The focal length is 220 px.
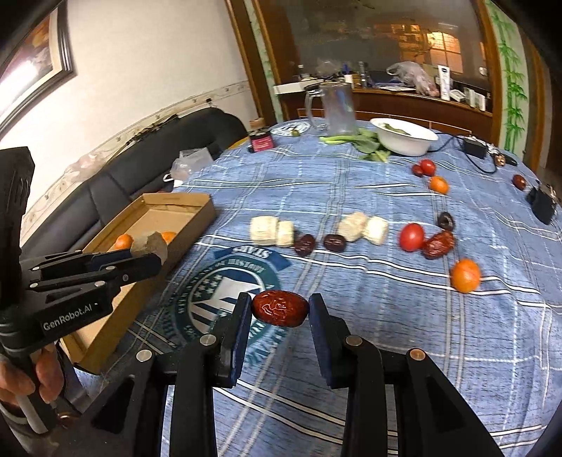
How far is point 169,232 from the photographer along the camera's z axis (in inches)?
10.67

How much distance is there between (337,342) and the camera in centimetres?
7.8

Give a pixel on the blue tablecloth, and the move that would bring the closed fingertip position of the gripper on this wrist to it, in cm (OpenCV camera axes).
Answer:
(386, 316), offset (9.3, 2.8, 3.2)

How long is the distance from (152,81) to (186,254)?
4.627 ft

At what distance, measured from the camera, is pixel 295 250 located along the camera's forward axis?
0.232 m

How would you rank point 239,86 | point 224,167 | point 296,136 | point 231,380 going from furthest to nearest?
point 239,86 → point 296,136 → point 224,167 → point 231,380

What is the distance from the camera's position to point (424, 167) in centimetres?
29.5

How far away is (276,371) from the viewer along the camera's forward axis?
0.492 ft

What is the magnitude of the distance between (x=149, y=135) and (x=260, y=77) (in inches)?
33.88

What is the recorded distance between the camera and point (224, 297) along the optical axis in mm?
217

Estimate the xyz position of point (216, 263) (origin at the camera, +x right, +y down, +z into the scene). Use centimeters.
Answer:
(-7.4, 2.5, 25.3)

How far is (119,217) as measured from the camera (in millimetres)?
340

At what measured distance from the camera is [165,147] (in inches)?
39.89

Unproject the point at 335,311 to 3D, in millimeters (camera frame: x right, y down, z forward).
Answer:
(51, 60, 178)

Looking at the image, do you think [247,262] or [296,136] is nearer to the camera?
[247,262]

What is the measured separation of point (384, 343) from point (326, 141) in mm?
461

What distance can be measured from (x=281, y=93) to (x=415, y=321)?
1.312m

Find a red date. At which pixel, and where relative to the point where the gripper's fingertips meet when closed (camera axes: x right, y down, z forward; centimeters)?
(280,308), offset (0.1, -0.1, -1.7)

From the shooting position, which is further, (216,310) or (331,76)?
(331,76)
